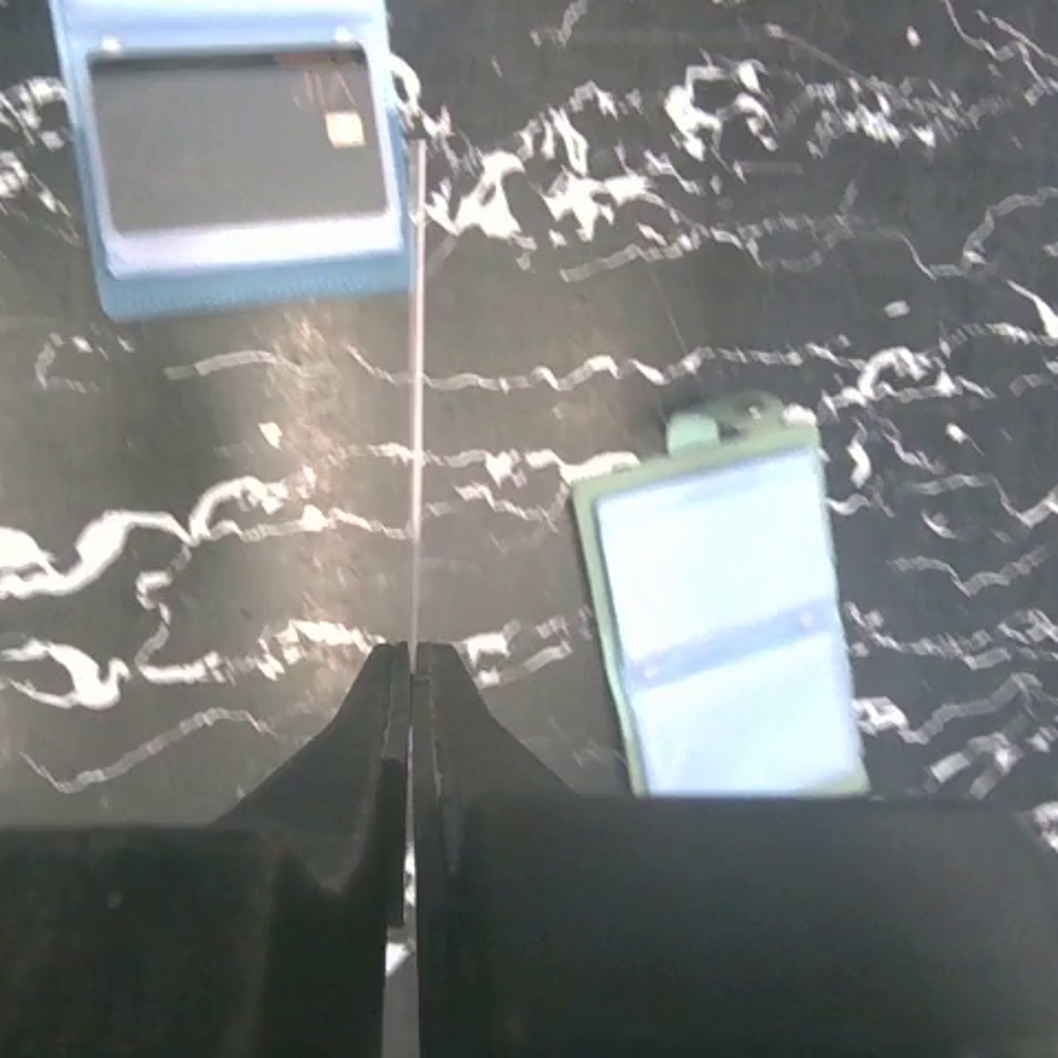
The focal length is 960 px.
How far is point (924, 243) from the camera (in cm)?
37.8
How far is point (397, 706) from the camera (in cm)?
11.1
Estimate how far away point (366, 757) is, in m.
0.094
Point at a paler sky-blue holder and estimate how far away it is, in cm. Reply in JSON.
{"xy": [221, 87], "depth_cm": 29.3}
